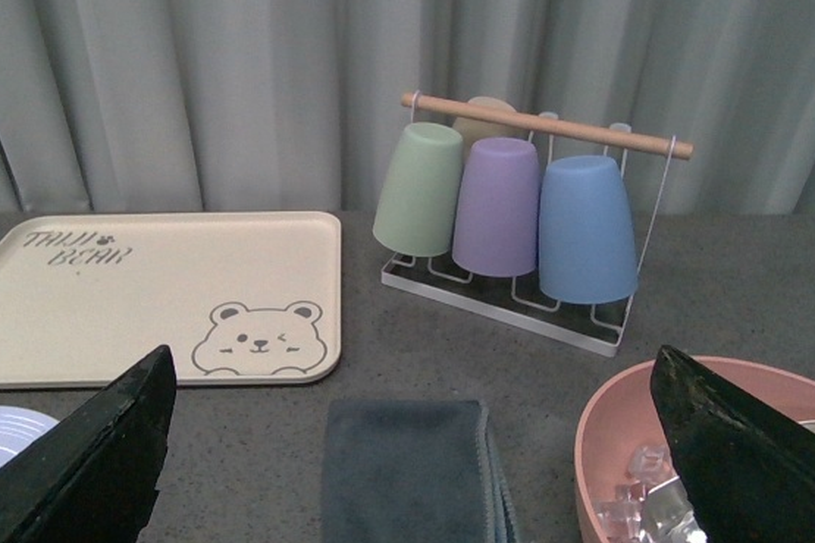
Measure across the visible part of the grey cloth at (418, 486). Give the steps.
True size ≈ 12.3 cm
Edges: (322, 485), (507, 488)
Size in pixels = sqrt((507 - 322)^2 + (488 - 485)^2) = 185 px
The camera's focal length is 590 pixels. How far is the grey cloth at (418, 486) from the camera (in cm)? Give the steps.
Depth = focal length * true size / size in pixels = 590 * 12.3 / 185 = 39.2 cm
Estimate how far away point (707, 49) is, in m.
0.64
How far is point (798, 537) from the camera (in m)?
0.07
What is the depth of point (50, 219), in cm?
70.6
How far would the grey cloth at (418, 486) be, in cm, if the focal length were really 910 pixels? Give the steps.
Depth = focal length * true size / size in pixels = 910 * 12.3 / 185 = 60.5 cm
